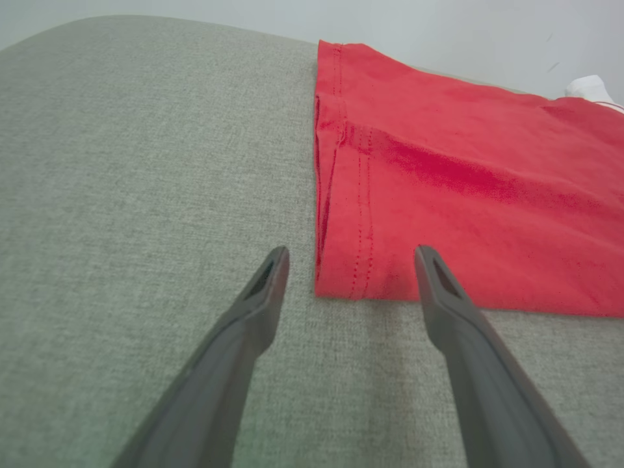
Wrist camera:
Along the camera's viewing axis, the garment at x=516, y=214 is 14.6 centimetres out.
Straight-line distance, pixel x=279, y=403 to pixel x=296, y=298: 3.5 centimetres.
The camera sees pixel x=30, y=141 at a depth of 16.3 centimetres.
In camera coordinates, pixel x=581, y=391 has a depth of 10.6 centimetres.
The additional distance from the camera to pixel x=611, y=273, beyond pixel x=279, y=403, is 2.7 centimetres.
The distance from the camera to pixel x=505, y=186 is 15.6 centimetres.
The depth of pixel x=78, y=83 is 20.1 centimetres.
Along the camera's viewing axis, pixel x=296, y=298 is 12.0 centimetres out.
